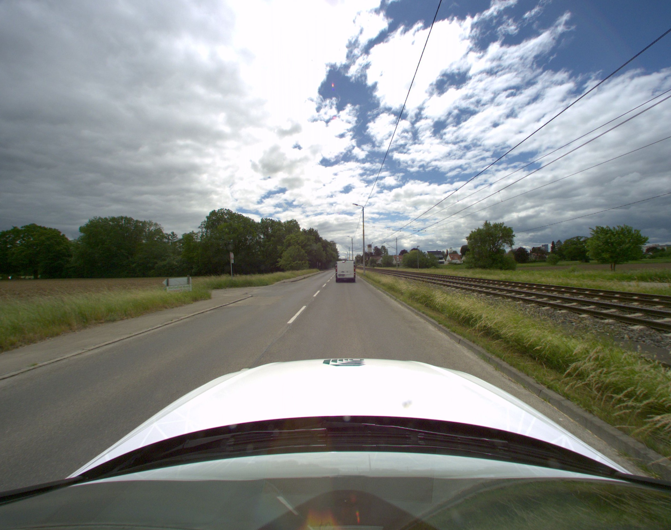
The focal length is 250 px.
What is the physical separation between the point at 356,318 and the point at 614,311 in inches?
317

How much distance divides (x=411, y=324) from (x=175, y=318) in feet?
23.7

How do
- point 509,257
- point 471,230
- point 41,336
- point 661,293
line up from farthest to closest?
point 471,230 > point 509,257 > point 661,293 > point 41,336

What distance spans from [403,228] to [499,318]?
28954mm

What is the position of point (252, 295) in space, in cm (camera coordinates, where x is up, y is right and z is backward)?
(-186, -515, -1475)

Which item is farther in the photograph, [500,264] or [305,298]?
[500,264]

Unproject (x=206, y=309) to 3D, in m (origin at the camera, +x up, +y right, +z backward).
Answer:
(-1.73, -5.05, -9.50)

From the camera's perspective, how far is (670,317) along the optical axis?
659cm

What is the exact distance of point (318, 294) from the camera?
1358cm

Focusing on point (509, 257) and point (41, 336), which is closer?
point (41, 336)

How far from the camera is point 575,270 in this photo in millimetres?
26698

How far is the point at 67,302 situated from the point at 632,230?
118 ft

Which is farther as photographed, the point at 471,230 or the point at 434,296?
the point at 471,230

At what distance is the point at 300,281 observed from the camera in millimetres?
27300

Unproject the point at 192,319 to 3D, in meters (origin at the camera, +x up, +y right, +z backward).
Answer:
(-1.75, -4.70, -7.97)

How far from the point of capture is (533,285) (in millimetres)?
15896

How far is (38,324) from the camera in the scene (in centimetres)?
603

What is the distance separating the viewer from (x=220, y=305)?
1068 cm

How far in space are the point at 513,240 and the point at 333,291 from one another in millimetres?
40514

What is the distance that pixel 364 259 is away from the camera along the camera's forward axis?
1263 inches

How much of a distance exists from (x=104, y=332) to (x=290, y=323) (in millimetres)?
4695

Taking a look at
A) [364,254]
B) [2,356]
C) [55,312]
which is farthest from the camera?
[364,254]

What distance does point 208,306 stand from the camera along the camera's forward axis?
1066 cm
